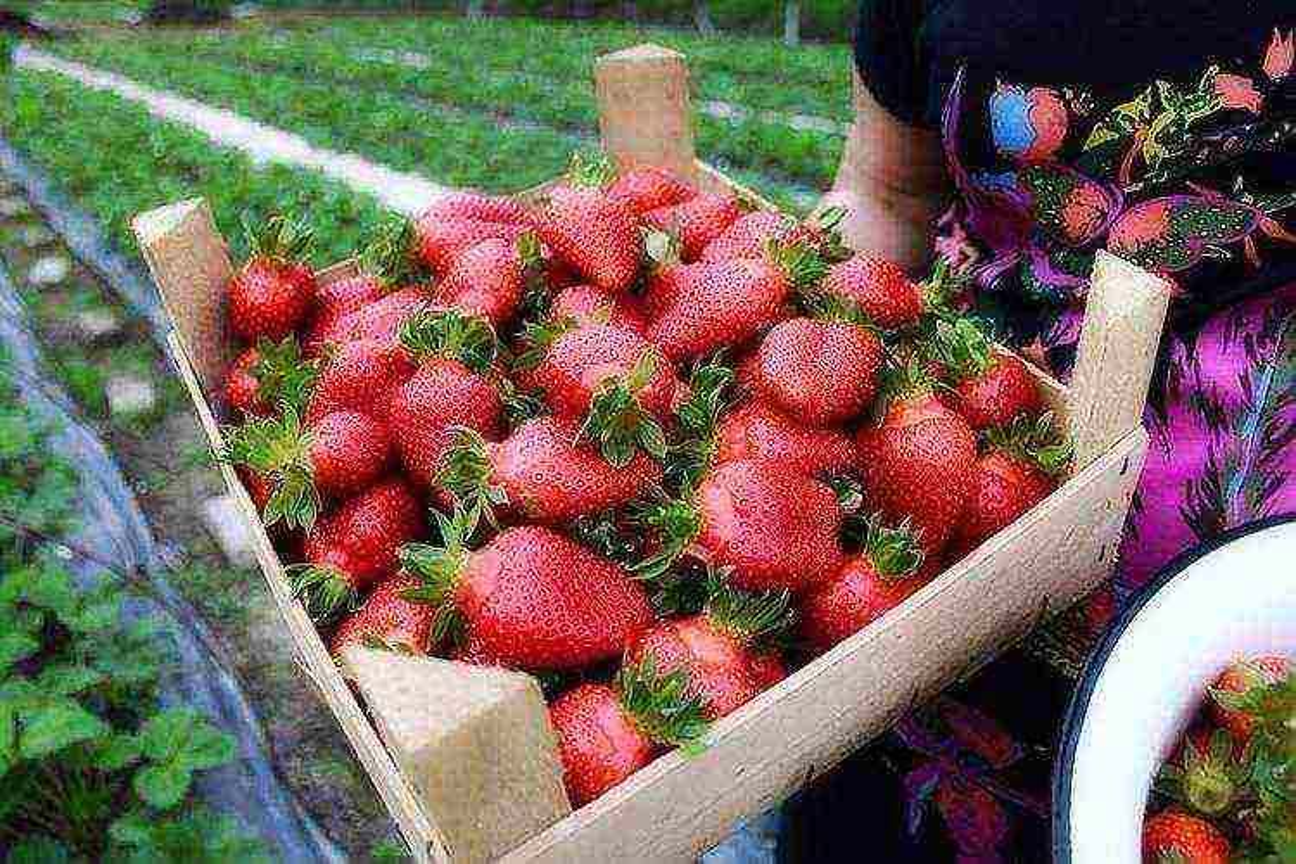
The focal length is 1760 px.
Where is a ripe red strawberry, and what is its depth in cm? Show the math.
Pixel: (529, 595)
Edges: (401, 559), (647, 626)
Span in the image = √((647 - 401)² + (626 - 559)²) = 255 px
Physical span ≈ 6.3 cm
Distance from the camera = focal length · physical span / span in the image = 1760 · 6.3 / 255 = 43.5 cm
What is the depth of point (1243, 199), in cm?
50.5
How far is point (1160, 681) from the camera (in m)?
0.419
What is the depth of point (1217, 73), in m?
0.495
